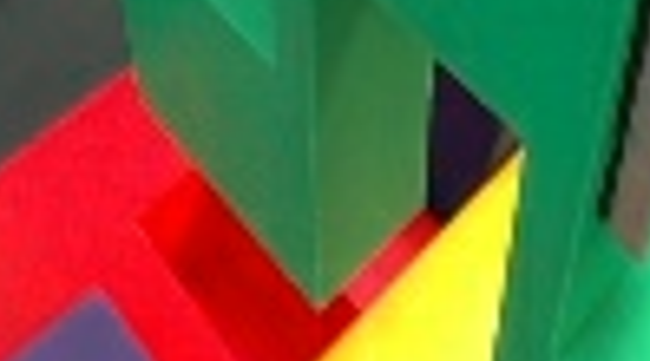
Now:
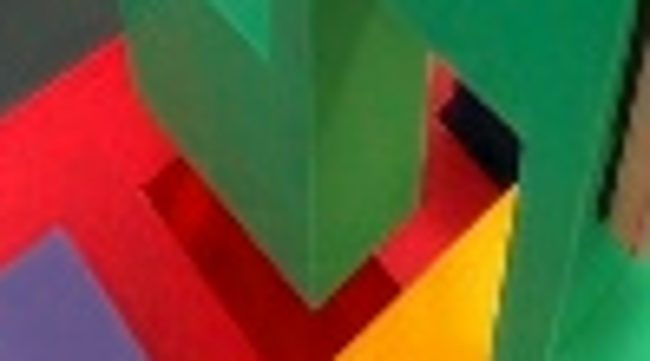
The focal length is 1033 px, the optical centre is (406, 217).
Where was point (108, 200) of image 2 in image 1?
[108, 230]
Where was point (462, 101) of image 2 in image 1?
hidden
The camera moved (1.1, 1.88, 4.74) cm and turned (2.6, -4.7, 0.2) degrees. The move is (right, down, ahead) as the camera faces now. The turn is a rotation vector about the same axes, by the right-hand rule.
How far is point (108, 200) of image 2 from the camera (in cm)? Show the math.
In image 1: (108, 230)
Lens distortion: small
With the camera's turn undone = (108, 230) rotated by (-2.6, 4.7, -0.2) degrees = (198, 277)
Parallax in x = 198 - 108 = 90 px
Pixels from centre = 198 - 406 = -208 px
Depth = (focal length * move right - pixels from centre * move ahead) / parallax = (1033 * 1.1 - (-208) * 4.74) / 90 = (1136.3 - (-985.92)) / 90 = 2122.22 / 90 = 23.6 cm
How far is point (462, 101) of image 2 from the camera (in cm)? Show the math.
In image 1: hidden, so can't triangulate
Estimated depth: about 25.4 cm
